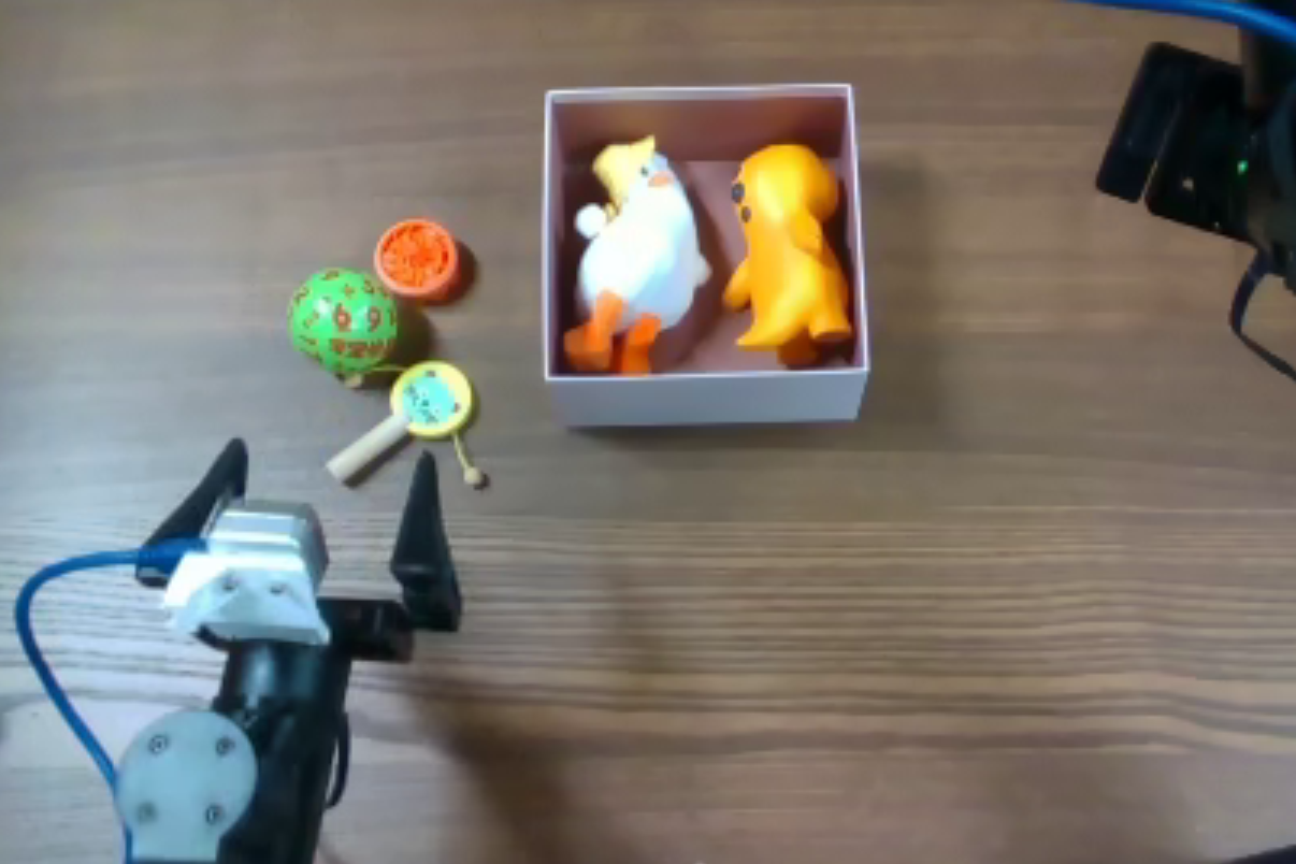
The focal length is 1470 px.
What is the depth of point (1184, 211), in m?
0.622
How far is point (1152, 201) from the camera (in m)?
0.623
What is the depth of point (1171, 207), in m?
0.622
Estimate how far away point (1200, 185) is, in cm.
61.8
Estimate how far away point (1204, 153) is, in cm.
61.4
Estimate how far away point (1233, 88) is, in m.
0.605
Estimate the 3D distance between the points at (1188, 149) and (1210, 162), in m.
0.011
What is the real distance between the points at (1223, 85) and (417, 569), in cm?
41.3
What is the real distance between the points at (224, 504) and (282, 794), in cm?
18.1
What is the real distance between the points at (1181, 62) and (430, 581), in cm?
40.8
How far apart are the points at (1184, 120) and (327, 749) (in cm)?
47.3
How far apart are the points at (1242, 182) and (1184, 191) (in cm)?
4.9
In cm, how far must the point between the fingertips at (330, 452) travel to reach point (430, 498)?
5.7
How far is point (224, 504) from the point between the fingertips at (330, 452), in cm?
6.0
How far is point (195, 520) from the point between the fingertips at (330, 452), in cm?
7.4
